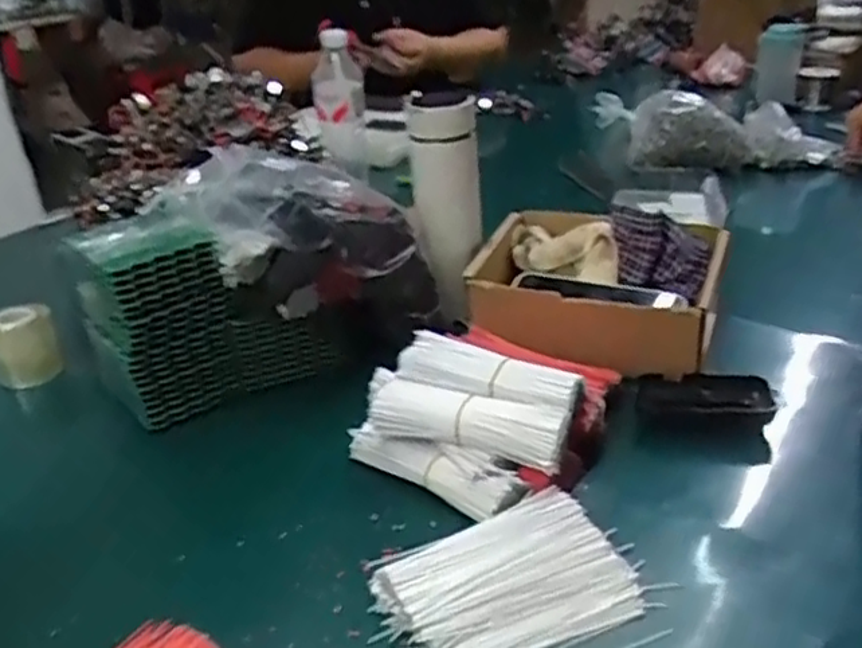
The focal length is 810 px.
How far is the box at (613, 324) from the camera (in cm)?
77.8
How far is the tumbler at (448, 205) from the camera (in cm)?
77.6
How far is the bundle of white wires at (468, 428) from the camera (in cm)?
62.0
